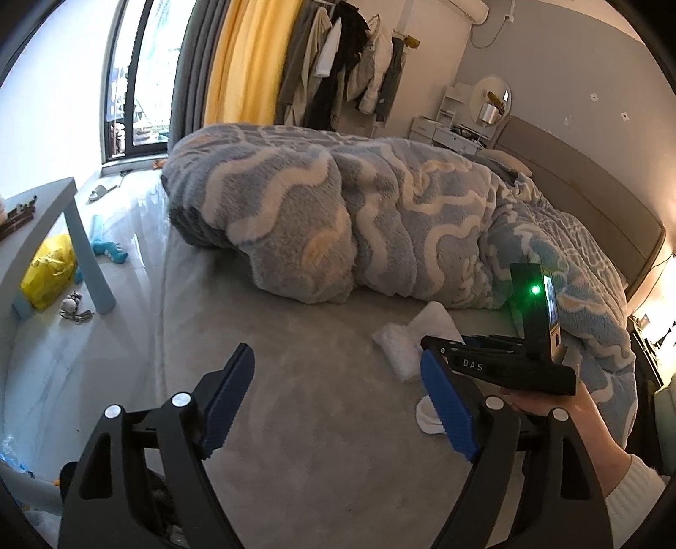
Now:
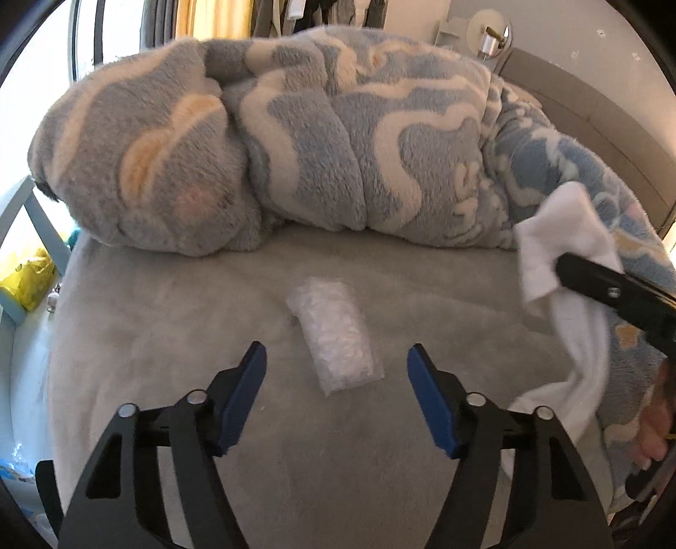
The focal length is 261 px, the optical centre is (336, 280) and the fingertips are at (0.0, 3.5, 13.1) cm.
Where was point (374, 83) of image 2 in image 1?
[423, 202]
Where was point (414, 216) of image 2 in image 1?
[438, 290]
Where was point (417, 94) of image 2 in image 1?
[445, 210]
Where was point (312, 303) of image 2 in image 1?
[391, 337]
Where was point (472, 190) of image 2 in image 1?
[471, 273]
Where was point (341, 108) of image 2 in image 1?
[407, 223]
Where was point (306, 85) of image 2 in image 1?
[390, 205]
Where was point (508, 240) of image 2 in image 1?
[490, 303]
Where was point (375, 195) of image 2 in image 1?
[421, 279]
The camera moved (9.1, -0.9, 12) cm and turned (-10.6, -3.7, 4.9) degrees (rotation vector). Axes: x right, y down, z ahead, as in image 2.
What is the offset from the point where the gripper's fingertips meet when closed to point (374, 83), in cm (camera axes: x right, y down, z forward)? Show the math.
Same point in image 1: (423, 202)
Lens distortion: large, but it mostly cancels out here
With the camera's turn undone = (423, 202) rotated by (10.6, 3.7, -4.9) degrees = (440, 134)
Parallax in x = 440 - 374 = 66 px
Pixels from centre = 440 - 336 = 104 px
Depth = (focal length * move right - pixels from centre * move ahead) / parallax = (261 * 9.1 - 104 * 12) / 66 = (2375.1 - 1248) / 66 = 1127.1 / 66 = 17.1 cm
Right of the camera ≈ 3.3 cm
Down from the camera ≈ -16.6 cm
From the fingertips = (right, down, depth) - fingertips = (3.3, -16.6, 17.1) - (0.0, 3.5, 13.1) = (3.3, -20.1, 4.0) cm
Between the fingers? no
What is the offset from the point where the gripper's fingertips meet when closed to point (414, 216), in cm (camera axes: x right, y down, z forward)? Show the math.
Same point in image 1: (438, 290)
Lens distortion: too large to triangulate
Depth ≈ 18.1 cm
Right of the camera ≈ 5.8 cm
Down from the camera ≈ -4.7 cm
From the fingertips = (right, down, depth) - fingertips = (5.8, -4.7, 18.1) - (0.0, 3.5, 13.1) = (5.8, -8.2, 5.0) cm
Between the fingers? no
